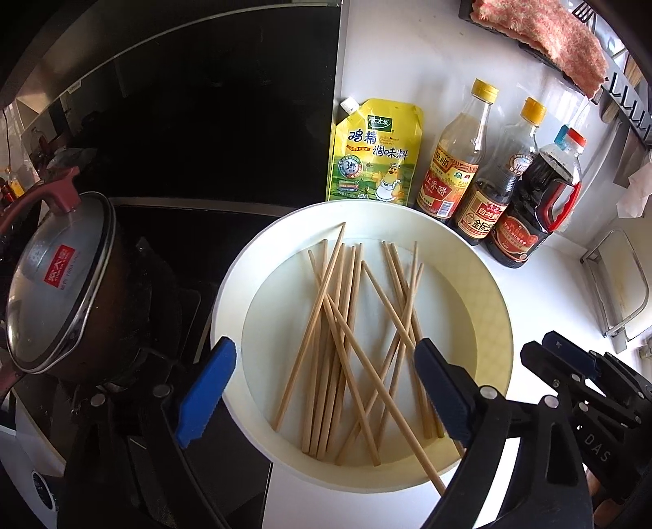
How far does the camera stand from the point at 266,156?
0.963ft

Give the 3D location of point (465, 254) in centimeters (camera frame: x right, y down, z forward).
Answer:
(16.5, -2.2, 26.0)

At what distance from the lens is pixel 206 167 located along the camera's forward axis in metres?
0.315

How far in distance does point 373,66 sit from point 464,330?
35.4 centimetres

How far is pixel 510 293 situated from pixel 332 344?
0.304 metres

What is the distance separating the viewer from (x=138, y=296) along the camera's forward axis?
7.37 inches

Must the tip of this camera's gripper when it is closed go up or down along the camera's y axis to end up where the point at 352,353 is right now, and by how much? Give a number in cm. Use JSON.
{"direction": "down", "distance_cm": 4.6}

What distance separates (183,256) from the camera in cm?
31.7

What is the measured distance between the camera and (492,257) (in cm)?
35.9

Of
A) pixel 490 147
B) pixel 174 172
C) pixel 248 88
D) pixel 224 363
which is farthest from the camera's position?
pixel 174 172

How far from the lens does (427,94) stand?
257 millimetres

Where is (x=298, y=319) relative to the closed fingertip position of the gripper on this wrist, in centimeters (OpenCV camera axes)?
(-2.7, 1.4, 12.6)

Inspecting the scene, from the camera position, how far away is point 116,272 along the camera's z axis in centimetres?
15.0

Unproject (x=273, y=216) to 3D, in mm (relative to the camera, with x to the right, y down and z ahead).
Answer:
(-78, -86, 365)

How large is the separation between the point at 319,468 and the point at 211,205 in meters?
0.388

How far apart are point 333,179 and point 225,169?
0.535ft

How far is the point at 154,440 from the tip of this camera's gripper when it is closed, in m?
0.098

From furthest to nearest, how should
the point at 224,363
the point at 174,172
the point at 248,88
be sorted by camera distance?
the point at 174,172
the point at 248,88
the point at 224,363

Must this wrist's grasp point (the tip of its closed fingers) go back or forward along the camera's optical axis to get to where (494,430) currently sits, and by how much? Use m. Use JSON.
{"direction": "back", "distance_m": 0.082}

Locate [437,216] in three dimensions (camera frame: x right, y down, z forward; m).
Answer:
(0.167, -0.085, 0.340)

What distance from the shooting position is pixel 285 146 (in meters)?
0.280

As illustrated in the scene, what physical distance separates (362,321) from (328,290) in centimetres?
5.0

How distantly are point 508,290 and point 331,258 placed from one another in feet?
0.964

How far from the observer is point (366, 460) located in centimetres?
17.9

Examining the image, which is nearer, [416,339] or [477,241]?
[416,339]

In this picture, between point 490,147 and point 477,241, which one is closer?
point 490,147

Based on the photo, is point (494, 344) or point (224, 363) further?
point (494, 344)
